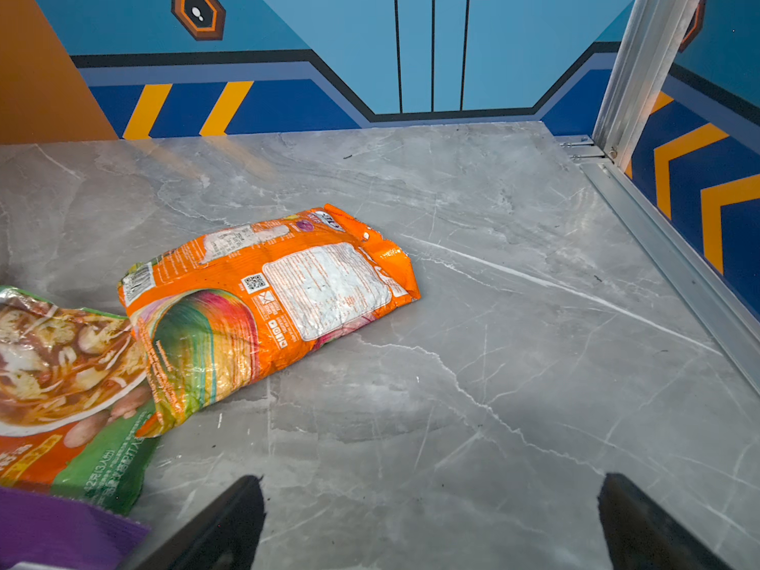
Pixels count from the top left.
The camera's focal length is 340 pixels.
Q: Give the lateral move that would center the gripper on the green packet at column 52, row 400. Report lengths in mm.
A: 198 mm to the left
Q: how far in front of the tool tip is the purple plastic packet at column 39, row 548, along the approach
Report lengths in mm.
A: 13 mm
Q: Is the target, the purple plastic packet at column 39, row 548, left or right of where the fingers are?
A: left
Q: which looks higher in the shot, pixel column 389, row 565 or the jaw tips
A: the jaw tips
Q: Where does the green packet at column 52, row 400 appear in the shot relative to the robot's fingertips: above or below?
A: above
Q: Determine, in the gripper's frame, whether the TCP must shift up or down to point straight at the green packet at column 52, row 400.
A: down
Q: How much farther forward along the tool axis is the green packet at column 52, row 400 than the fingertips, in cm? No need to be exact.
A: 8 cm
